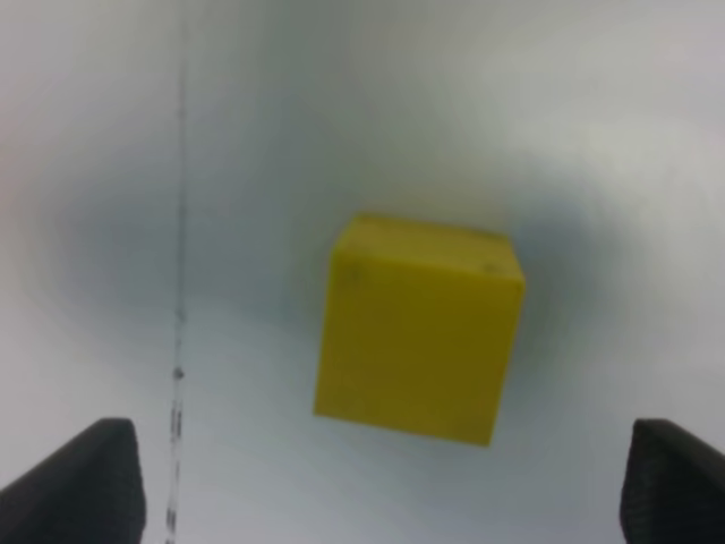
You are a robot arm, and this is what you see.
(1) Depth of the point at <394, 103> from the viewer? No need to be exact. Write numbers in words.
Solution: Seventeen centimetres.
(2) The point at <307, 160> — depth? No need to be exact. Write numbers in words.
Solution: Eighteen centimetres.
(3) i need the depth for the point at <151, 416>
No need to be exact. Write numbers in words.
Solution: Twenty-one centimetres.
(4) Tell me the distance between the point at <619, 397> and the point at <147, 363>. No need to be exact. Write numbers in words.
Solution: Fourteen centimetres.
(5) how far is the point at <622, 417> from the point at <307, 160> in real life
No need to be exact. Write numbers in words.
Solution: Eleven centimetres.
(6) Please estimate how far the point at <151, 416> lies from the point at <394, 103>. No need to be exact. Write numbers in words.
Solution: Twelve centimetres.
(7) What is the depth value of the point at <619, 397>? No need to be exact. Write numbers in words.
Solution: Nineteen centimetres.
